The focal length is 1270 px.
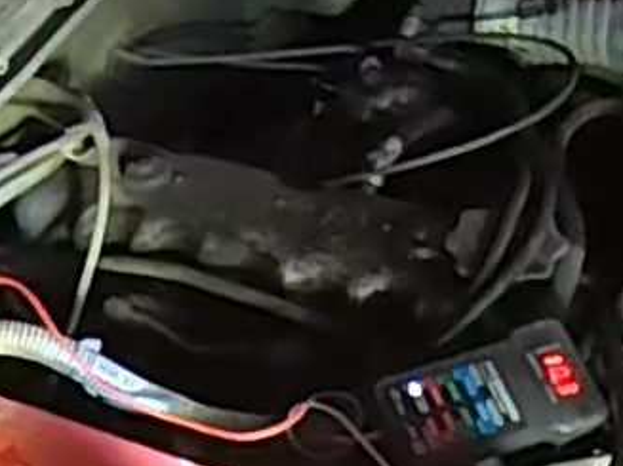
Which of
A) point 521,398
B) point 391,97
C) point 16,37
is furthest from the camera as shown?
point 391,97

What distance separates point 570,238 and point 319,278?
0.545 feet

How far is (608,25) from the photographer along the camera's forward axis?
3.314 feet

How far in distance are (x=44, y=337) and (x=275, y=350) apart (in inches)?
7.11

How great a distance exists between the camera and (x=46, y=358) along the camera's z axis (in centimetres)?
66.9

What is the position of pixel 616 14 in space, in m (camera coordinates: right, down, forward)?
(0.241, -0.173, 1.005)

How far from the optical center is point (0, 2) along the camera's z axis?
80.9 centimetres

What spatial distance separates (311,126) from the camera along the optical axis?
3.344 ft

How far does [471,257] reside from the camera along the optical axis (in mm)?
806

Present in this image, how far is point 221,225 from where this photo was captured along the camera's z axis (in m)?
0.893

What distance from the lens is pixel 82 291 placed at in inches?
33.76

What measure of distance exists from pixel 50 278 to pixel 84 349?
279 mm

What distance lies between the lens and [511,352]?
0.729m

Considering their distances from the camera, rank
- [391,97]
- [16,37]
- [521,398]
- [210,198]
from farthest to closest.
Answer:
[391,97] > [210,198] > [16,37] > [521,398]

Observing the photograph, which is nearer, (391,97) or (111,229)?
(111,229)

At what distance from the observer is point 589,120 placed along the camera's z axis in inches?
41.67

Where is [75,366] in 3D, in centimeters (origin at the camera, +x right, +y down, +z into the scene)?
(-12.5, 7.0, 67.6)

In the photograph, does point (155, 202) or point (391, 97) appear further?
point (391, 97)

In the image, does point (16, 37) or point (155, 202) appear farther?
point (155, 202)

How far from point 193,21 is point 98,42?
4.56 inches

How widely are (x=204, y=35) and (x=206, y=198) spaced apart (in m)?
0.301

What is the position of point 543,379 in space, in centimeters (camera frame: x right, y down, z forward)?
(13.1, 8.2, 72.0)

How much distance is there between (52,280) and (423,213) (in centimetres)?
28.8
